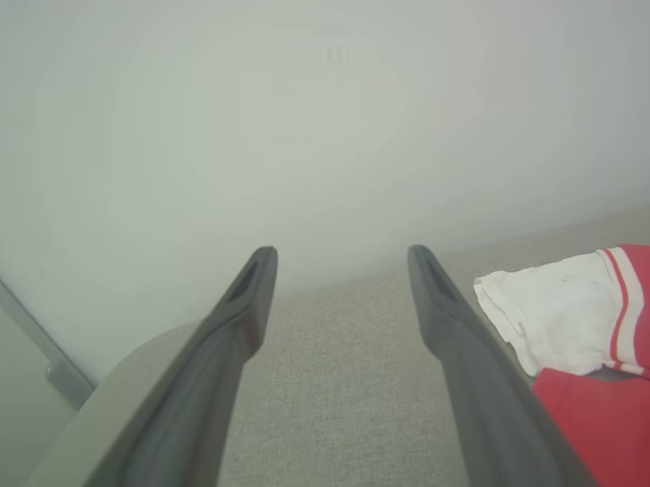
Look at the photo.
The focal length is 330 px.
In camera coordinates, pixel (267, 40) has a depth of 450 millimetres.
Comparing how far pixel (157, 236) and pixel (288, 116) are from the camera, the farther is pixel (157, 236).
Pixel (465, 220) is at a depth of 547 millimetres.
